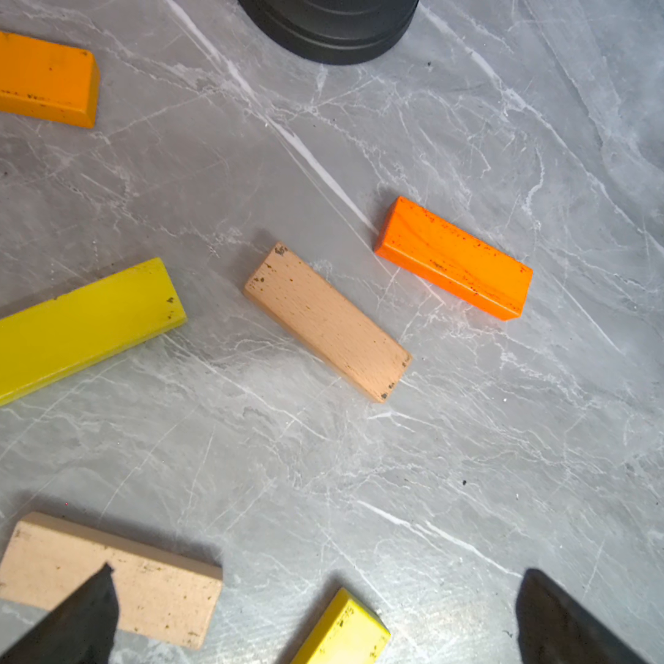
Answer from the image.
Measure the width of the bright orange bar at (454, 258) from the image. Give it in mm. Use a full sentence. The width of the bright orange bar at (454, 258) is 32 mm.
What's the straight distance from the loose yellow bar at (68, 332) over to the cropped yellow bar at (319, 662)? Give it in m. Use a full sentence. The distance from the loose yellow bar at (68, 332) to the cropped yellow bar at (319, 662) is 0.180 m.
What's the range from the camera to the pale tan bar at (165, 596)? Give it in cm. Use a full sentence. The pale tan bar at (165, 596) is at a depth of 17.9 cm.
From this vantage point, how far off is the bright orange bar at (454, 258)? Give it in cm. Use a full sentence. The bright orange bar at (454, 258) has a depth from the camera of 22.5 cm.
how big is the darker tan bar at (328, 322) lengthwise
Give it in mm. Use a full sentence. Judging from the image, the darker tan bar at (328, 322) is about 88 mm long.
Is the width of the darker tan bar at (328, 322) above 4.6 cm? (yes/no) no
